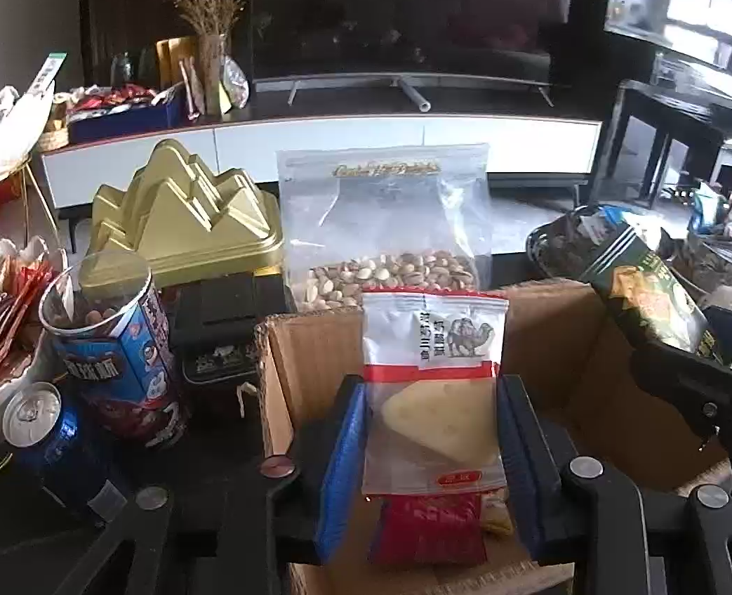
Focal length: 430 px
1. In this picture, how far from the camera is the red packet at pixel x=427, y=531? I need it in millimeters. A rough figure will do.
241 mm, roughly.
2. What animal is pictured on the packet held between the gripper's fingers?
A camel is pictured on the upper part of the packet.
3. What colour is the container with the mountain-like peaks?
The container with the peaks is gold.
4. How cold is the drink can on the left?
The photo can't show the can's temperature, so I can't tell.
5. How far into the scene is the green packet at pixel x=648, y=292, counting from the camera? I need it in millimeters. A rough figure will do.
134 mm or so.
